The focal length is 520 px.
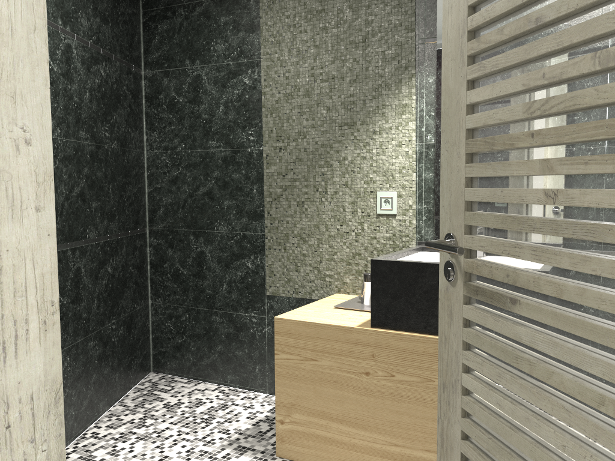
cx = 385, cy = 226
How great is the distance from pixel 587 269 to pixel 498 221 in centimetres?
31

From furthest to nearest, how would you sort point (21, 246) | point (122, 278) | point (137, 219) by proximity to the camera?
point (137, 219)
point (122, 278)
point (21, 246)

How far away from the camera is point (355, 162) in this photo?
10.2 feet

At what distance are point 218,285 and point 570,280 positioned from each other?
2936 millimetres

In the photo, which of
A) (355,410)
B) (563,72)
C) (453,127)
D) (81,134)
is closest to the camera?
(563,72)

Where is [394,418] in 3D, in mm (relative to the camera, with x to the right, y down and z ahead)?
(36, 879, 2406)

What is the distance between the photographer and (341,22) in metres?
3.08

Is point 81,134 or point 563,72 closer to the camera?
point 563,72

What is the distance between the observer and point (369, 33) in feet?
9.90

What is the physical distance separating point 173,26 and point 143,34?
287 mm

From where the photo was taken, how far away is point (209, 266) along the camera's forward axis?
3.61 m

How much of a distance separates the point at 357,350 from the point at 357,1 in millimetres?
1971

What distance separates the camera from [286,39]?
3241mm

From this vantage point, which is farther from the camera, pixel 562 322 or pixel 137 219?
pixel 137 219

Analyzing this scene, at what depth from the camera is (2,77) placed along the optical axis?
68cm

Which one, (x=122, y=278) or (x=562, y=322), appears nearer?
(x=562, y=322)

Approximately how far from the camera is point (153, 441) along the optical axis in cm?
285

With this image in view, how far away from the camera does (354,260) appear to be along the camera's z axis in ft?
10.4

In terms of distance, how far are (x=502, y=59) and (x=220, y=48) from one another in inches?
105

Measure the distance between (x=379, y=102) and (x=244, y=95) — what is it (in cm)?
97

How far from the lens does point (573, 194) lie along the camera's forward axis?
3.51 feet

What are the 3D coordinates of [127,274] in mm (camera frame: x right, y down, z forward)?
(-1725, 320, 3492)

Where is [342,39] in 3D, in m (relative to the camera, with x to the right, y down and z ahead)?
(-0.26, -1.10, 3.09)
